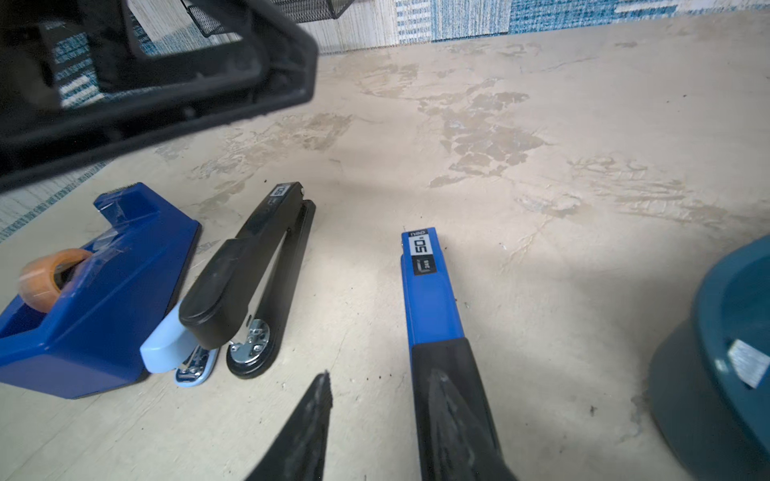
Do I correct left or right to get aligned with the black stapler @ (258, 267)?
left
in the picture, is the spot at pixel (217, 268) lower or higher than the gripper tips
higher
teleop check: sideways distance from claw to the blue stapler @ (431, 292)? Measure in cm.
right by 2.9 cm
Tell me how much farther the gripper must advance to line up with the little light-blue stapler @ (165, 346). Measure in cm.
5.9 cm
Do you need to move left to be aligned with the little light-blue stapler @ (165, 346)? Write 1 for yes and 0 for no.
1
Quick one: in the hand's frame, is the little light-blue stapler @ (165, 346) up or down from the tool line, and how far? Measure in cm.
down by 4.3 cm
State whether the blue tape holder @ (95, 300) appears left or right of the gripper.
left
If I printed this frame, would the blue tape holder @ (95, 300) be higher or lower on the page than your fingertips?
higher
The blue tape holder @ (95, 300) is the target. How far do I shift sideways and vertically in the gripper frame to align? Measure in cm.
left by 18.6 cm / down by 2.8 cm
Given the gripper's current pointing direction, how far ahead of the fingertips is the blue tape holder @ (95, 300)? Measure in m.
0.082 m
